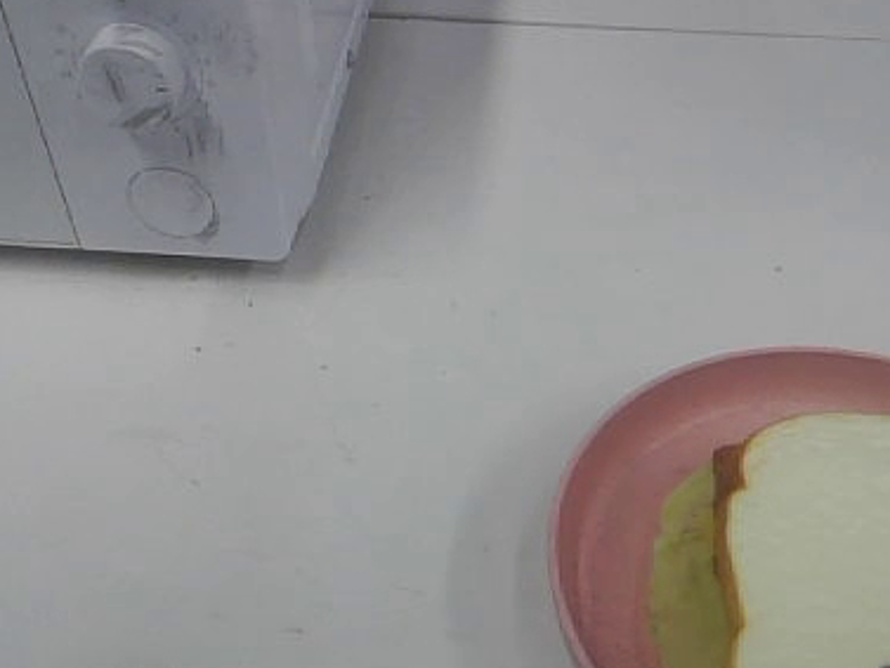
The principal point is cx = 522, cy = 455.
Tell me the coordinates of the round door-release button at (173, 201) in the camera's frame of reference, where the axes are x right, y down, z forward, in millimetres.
(-148, -106, 504)
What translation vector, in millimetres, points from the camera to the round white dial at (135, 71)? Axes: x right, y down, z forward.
(-142, -140, 439)
